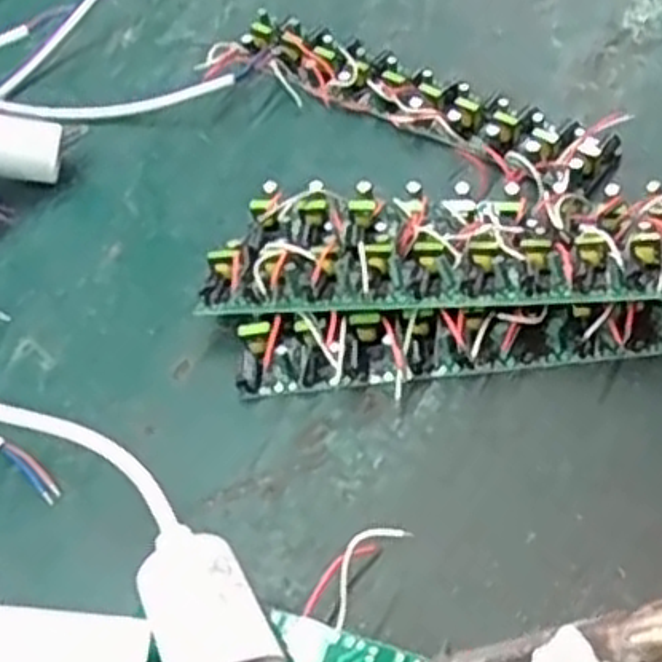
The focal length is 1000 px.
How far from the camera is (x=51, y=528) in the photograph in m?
0.366

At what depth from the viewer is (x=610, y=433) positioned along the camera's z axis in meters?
0.347

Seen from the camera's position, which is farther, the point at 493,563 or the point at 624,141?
the point at 624,141

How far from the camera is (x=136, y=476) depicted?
33.8 centimetres

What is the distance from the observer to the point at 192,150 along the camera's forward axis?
18.73 inches

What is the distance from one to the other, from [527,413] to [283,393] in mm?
92

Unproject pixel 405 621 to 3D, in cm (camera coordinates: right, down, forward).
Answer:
(2.5, 9.2, 32.3)

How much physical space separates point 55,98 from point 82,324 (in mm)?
154

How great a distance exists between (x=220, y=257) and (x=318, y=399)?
2.83 inches

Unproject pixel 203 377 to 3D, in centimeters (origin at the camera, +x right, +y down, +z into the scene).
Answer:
(-4.7, 1.7, 39.4)

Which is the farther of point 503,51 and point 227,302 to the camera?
point 503,51

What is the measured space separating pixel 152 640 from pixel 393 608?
75 mm

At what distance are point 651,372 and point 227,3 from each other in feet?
1.049

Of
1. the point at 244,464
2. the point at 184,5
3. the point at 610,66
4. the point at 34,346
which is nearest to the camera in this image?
the point at 244,464

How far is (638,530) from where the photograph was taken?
0.324 metres

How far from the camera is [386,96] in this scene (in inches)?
18.02

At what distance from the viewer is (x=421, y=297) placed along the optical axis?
37.2 centimetres

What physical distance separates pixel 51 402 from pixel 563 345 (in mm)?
194

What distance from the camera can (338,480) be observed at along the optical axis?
356 mm

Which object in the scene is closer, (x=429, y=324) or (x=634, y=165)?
(x=429, y=324)

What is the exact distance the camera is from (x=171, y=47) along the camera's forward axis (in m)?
0.530

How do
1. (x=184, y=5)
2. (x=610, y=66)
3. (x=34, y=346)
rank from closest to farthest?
(x=34, y=346) → (x=610, y=66) → (x=184, y=5)

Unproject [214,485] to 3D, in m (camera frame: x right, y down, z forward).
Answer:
(-0.039, 0.054, 0.363)
